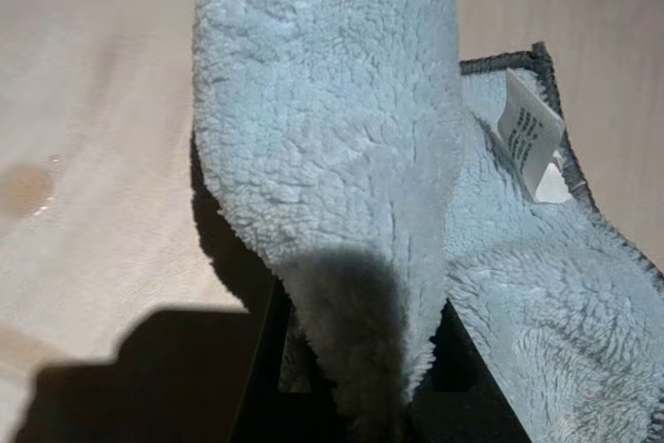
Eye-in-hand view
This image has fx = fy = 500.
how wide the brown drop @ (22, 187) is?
0.015 metres

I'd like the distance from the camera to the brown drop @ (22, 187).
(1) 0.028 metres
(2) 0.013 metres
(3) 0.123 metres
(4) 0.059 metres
(3)

